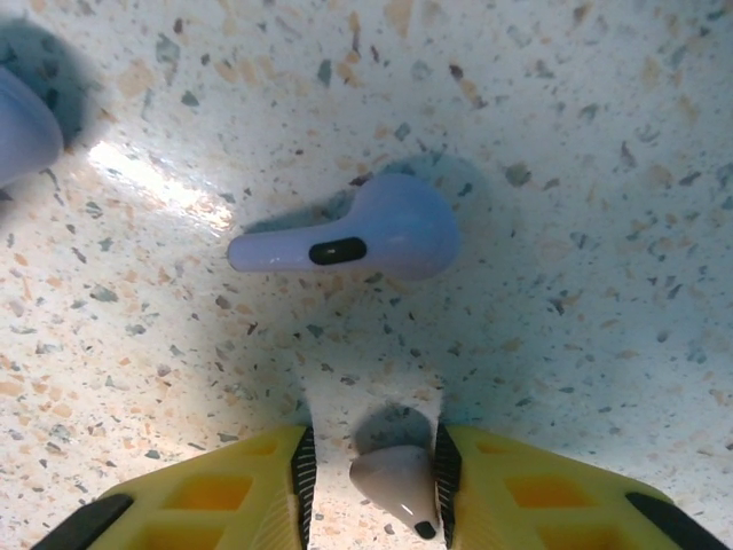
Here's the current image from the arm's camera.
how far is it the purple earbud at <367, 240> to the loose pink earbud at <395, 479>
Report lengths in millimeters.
52

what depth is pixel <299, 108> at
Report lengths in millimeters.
61

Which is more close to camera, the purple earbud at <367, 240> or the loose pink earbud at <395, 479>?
purple earbud

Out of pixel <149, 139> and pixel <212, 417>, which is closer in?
pixel <149, 139>

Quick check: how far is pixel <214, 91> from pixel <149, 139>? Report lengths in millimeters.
12

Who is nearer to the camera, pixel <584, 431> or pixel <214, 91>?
pixel <214, 91>

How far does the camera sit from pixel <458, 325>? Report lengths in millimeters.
78

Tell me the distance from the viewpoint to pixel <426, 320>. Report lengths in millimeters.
77

